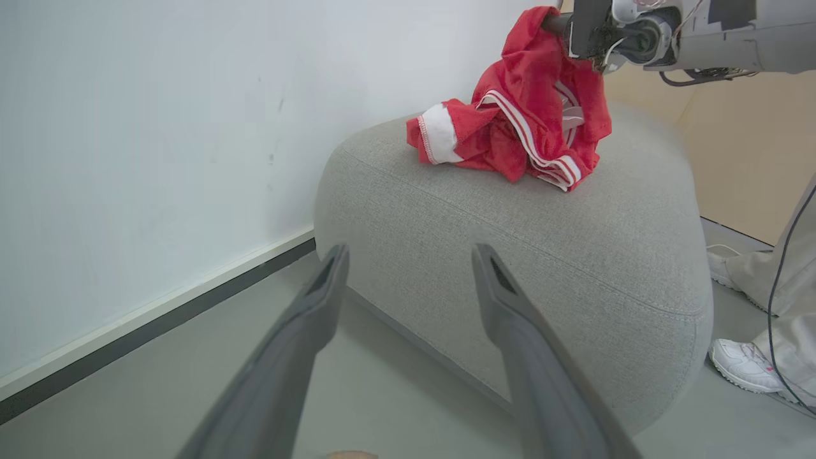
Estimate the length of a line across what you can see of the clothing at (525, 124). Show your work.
True span ≈ 17.5 cm
Endpoints: (481, 77), (579, 182)
Span in the image = √((579 - 481)² + (182 - 77)²) = 144 px
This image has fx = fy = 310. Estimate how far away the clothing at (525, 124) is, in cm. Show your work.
Depth = focal length × true span / span in the image = 310 × 17.5 / 144 = 37.7 cm
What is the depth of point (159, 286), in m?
0.467
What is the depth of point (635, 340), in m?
0.306
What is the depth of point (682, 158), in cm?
61.8
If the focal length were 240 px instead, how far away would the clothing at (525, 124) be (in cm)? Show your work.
Depth = focal length × true span / span in the image = 240 × 17.5 / 144 = 29.2 cm
